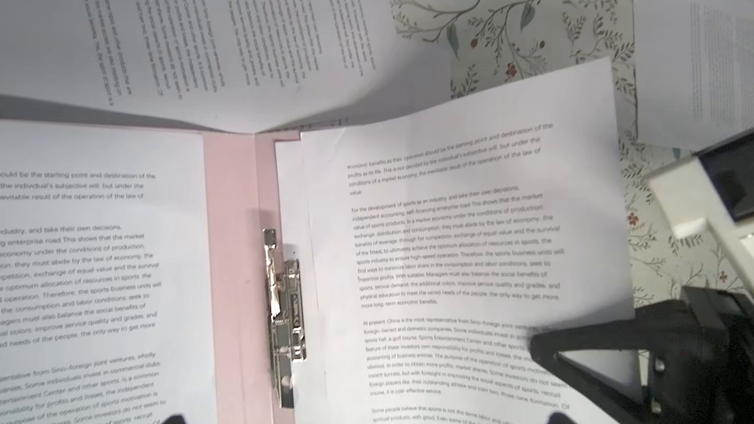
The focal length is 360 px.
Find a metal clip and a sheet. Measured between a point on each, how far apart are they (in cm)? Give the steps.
Metal clip: pixel (284, 321), depth ≈ 28.1 cm
Sheet: pixel (469, 226), depth ≈ 25.3 cm
Offset across the image ≈ 15.3 cm
Depth offset = 28.1 - 25.3 = 2.8 cm
Straight-line distance = √(offset across the image² + depth offset²) = √(15.3² + 2.8²) = 15.6 cm
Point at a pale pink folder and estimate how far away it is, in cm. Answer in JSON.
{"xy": [256, 423], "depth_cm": 27.4}
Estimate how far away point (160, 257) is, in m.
0.26
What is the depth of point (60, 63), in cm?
24.7
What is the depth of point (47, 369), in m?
0.23
